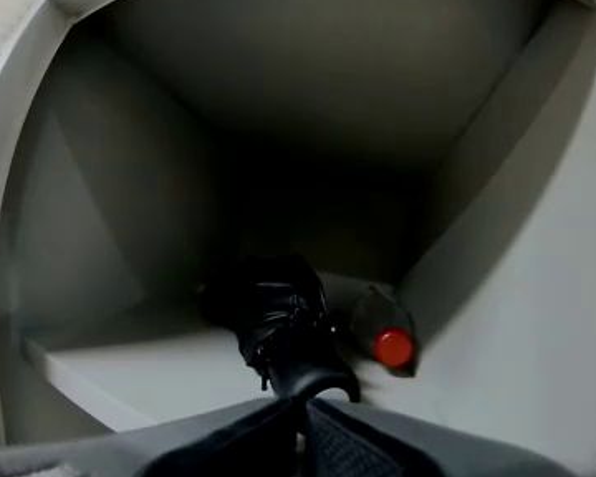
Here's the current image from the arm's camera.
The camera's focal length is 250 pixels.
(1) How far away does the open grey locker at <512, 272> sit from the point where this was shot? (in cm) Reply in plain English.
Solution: 10.6 cm from the camera.
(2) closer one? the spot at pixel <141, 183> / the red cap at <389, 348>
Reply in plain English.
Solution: It looks like the red cap at <389, 348> is nearer.
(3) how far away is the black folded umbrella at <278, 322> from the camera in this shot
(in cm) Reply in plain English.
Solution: 14.6 cm, roughly.
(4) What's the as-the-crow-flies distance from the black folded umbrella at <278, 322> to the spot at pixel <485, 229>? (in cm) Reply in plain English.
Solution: Approximately 14.8 cm.
